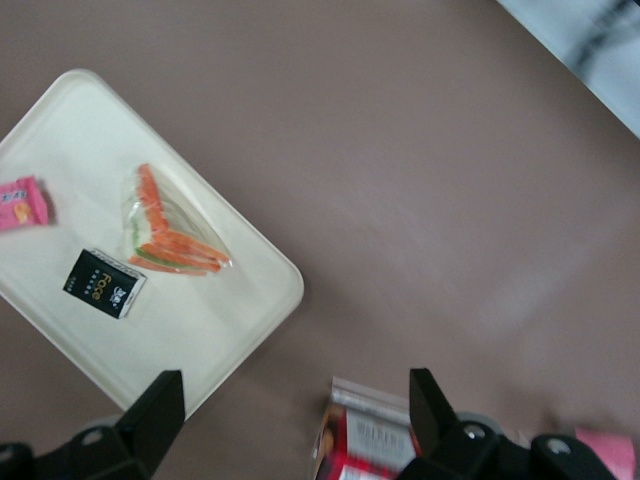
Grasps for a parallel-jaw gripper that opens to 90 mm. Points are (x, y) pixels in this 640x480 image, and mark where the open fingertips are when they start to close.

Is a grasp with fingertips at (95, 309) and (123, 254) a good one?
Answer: Yes

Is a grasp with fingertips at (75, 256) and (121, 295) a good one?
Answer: No

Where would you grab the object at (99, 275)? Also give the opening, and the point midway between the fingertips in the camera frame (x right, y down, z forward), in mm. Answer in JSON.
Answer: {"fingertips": [[101, 314], [131, 256]], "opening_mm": 79, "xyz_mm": [-244, 53, 449]}

